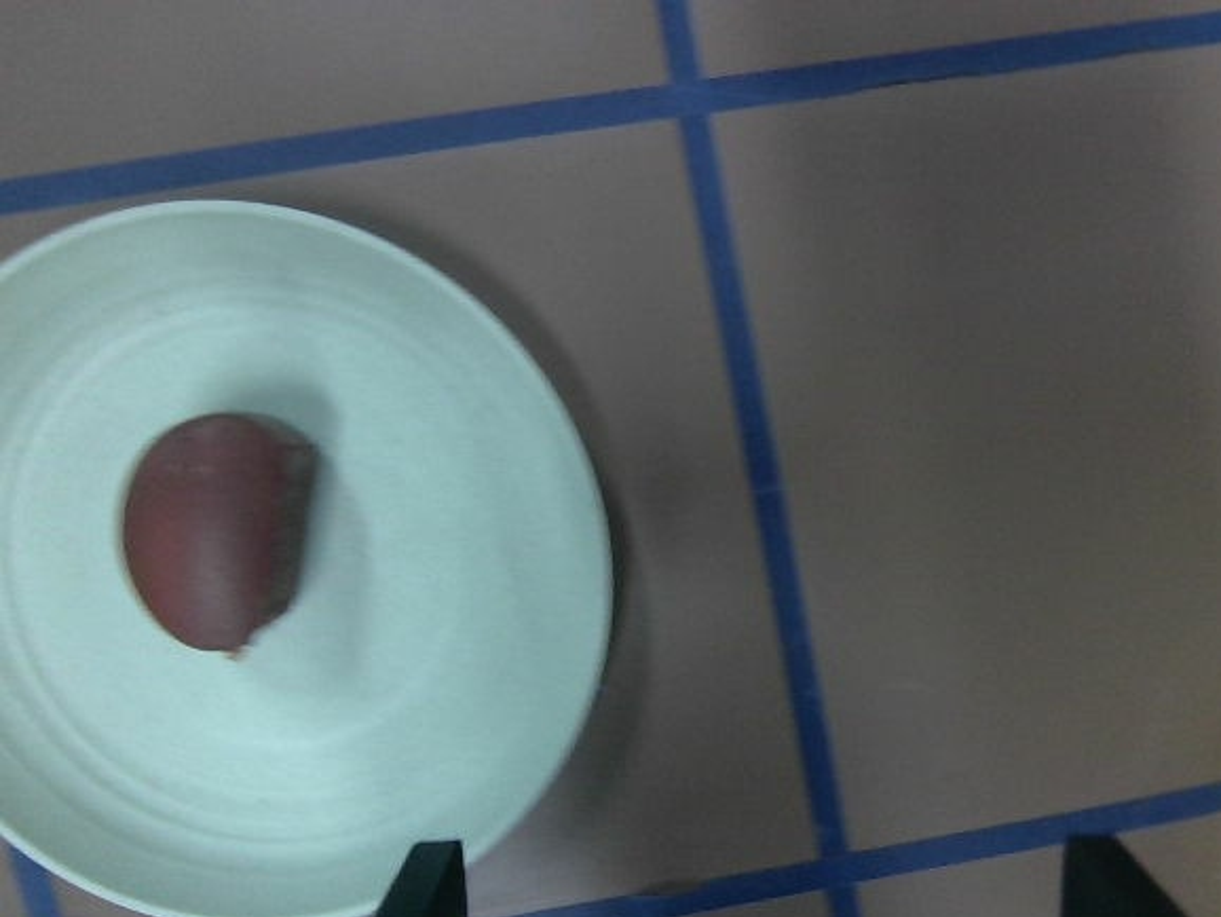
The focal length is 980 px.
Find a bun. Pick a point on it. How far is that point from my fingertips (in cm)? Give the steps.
Where the fingertips would meet: pixel (757, 862), depth: about 16.0 cm
Bun: pixel (218, 533), depth: about 25.3 cm
Ahead = object depth - fingertip depth = 25.3 - 16.0 = 9.3 cm
Right of the fingertips: about -13.2 cm
Down from the fingertips: about -5.2 cm
Total distance = sqrt(ahead^2 + right^2 + down^2) = sqrt(9.3^2 + (-13.2)^2 + (-5.2)^2) = 17.0 cm
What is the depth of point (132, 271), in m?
0.257
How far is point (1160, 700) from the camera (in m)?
0.301
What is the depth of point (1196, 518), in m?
0.297
